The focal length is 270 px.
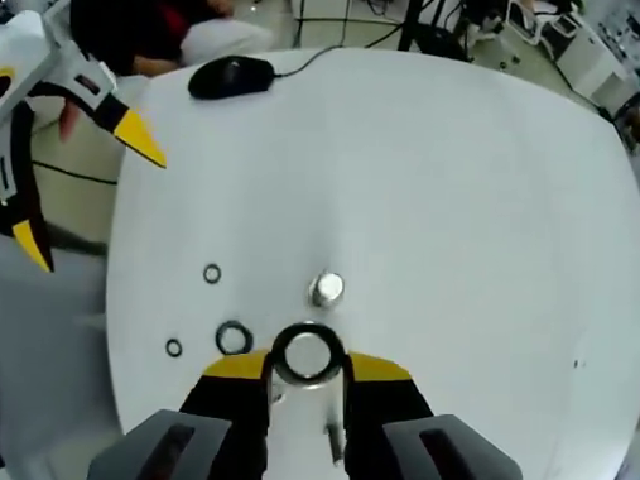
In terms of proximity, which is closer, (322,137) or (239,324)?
(239,324)

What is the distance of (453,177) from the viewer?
0.264 m

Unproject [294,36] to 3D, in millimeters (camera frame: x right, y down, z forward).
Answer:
(-119, -1188, 1226)

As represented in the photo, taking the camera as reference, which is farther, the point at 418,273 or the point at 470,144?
the point at 470,144

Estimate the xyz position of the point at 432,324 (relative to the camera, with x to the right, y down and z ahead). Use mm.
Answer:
(106, 77, 226)

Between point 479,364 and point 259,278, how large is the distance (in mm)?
236

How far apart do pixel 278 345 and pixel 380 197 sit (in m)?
0.179

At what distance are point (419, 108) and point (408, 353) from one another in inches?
10.81

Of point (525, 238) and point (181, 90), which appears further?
point (181, 90)

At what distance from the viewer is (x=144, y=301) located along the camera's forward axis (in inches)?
8.75

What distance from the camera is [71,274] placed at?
195 mm

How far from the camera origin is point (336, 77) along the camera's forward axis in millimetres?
293

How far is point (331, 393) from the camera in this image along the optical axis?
0.208 meters

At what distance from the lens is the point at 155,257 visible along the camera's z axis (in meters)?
0.234

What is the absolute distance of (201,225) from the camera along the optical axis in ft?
0.797

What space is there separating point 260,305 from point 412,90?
31.0 centimetres

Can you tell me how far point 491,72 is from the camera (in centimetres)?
31.4
